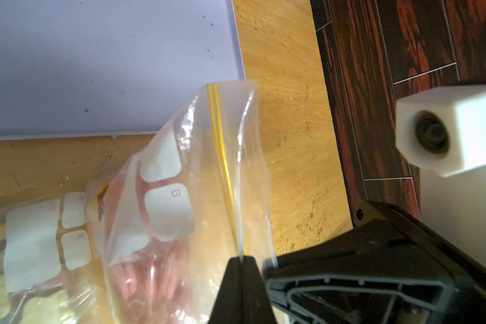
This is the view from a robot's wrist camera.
Keeping the yellow zip strip at pixel (x=227, y=176) where it is, which way must the ziploc bag at pixel (x=22, y=273) be moved to reach it, right or left?
[a] left
[b] right
[b]
To reach the ziploc bag at pixel (x=22, y=273) in this image, which way should the yellow zip strip at pixel (x=227, y=176) go vertically?
[a] down
[b] up
[a]
So to get the yellow zip strip at pixel (x=227, y=176) to the ziploc bag at pixel (x=22, y=273), are we moving it closer to the camera or farther from the camera?
[a] closer
[b] farther
[b]
